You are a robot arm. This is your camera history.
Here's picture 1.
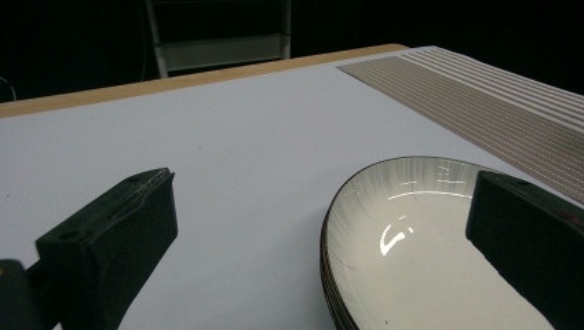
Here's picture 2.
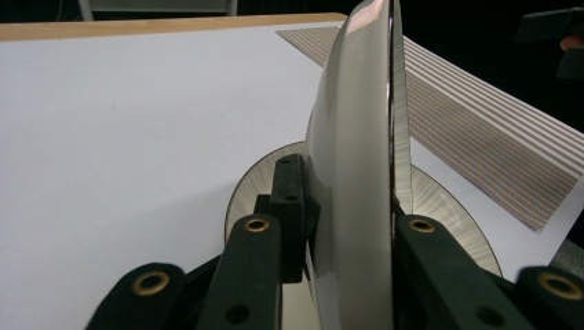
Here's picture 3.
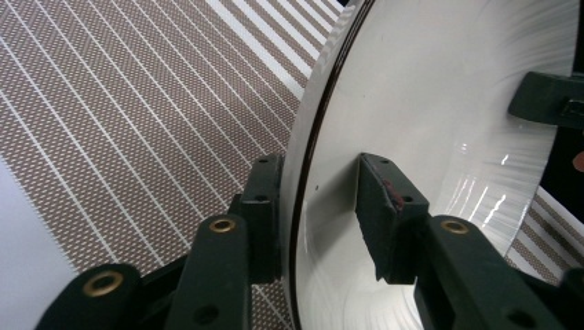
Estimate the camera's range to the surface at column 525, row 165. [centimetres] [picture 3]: 17.7
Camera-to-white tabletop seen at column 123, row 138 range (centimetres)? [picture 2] 26.1
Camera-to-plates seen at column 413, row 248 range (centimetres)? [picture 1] 21.5
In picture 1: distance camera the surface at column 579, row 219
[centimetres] 6.4
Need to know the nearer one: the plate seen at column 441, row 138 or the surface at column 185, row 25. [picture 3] plate seen at column 441, row 138
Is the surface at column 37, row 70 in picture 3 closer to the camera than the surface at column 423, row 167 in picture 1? Yes.
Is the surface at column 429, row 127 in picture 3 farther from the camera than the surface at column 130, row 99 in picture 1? No.
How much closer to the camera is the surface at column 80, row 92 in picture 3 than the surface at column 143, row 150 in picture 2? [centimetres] 10.5
